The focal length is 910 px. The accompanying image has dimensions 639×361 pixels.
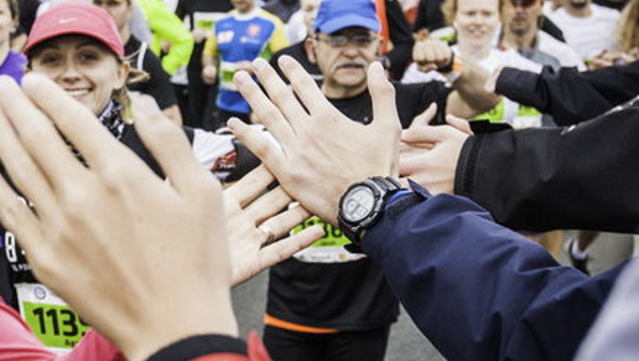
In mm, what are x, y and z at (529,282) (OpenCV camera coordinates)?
(291, 142, 1377)

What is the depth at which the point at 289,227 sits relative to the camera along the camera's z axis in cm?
144

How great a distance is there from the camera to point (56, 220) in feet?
2.58

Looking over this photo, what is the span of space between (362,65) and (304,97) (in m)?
2.56

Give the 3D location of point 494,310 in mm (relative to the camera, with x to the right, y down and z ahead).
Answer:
(243, 183, 1374)

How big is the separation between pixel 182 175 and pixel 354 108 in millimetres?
3216

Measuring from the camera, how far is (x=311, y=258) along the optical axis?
3814 millimetres

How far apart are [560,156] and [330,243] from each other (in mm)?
1745

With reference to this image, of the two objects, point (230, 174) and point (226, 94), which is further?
point (226, 94)

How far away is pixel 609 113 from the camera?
7.59ft

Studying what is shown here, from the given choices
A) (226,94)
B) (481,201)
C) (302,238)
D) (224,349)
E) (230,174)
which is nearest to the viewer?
(224,349)

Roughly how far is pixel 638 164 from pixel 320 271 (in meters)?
1.76

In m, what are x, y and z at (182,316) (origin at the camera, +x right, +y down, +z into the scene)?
(-0.12, 0.12, 0.78)

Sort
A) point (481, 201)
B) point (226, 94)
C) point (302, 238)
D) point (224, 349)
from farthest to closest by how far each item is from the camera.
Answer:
1. point (226, 94)
2. point (481, 201)
3. point (302, 238)
4. point (224, 349)

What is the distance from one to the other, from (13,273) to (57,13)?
1.04m

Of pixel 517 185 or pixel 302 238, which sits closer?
pixel 302 238

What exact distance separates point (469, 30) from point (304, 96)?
412cm

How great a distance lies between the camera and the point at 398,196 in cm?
150

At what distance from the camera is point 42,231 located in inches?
31.8

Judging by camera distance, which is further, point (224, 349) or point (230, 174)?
point (230, 174)

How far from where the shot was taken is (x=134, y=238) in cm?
78

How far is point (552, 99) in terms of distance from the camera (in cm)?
355

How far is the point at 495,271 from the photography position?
139cm
